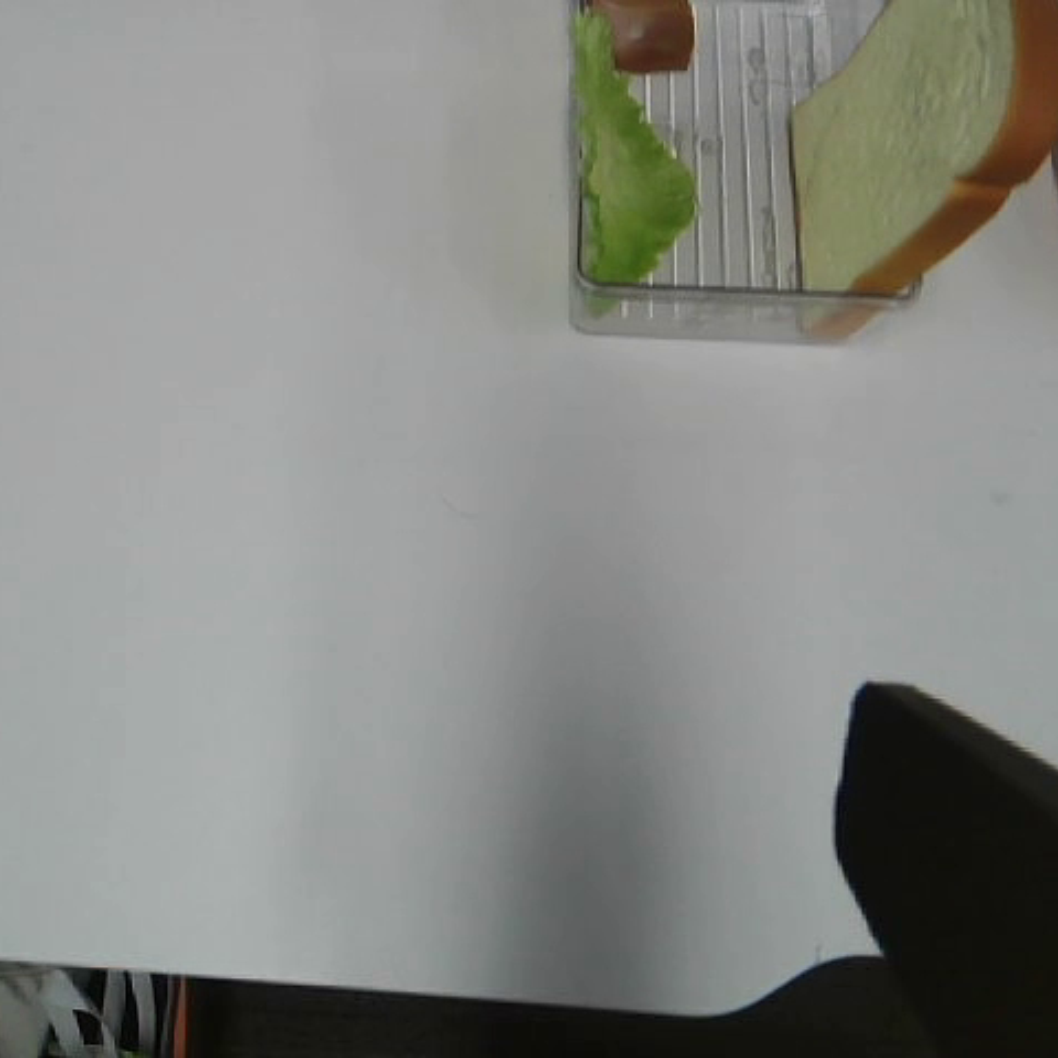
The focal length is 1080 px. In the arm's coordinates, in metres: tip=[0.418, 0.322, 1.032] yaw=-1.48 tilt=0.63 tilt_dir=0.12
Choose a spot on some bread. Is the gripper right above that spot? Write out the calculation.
Bread: pixel (915, 142)
Where the gripper would land: (396, 771)
Gap right in the image ~ 0.182 m
Gap up in the image ~ 0.219 m
Image right, in the arm's axes = (cos(yaw), sin(yaw)) = (cos(-1.48), sin(-1.48)) = (0.091, -0.996)
Image up, in the arm's axes = (-sin(yaw), cos(yaw)) = (0.996, 0.091)
Move = gap right * image right + gap up * image up = 0.182 * (0.091, -0.996) + 0.219 * (0.996, 0.091) = (0.235, -0.161) m
Goal = tip + move = (0.418, 0.322) + (0.235, -0.161) = (0.653, 0.161) m
Distance to move = sqrt(0.235**2 + (-0.161)**2) = 0.285 m
Lined up (within 0.02 m)? 0.285 >= 0.02, so no
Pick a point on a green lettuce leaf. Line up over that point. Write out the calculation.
Green lettuce leaf: pixel (640, 192)
Where the gripper would land: (396, 771)
Gap right in the image ~ 0.098 m
Gap up in the image ~ 0.233 m
Image right, in the arm's axes = (cos(yaw), sin(yaw)) = (cos(-1.48), sin(-1.48)) = (0.091, -0.996)
Image up, in the arm's axes = (-sin(yaw), cos(yaw)) = (0.996, 0.091)
Move = gap right * image right + gap up * image up = 0.098 * (0.091, -0.996) + 0.233 * (0.996, 0.091) = (0.241, -0.076) m
Goal = tip + move = (0.418, 0.322) + (0.241, -0.076) = (0.659, 0.246) m
Distance to move = sqrt(0.241**2 + (-0.076)**2) = 0.253 m
Already lined up (within 0.02 m)? 0.253 >= 0.02, so no
